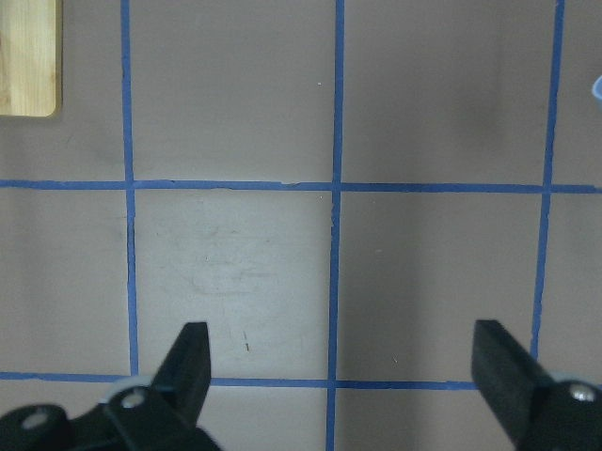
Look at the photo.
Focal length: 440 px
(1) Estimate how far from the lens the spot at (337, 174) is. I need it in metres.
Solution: 0.503 metres.
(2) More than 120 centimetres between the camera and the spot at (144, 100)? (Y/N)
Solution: N.
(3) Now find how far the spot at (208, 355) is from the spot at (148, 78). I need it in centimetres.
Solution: 44.2 centimetres.
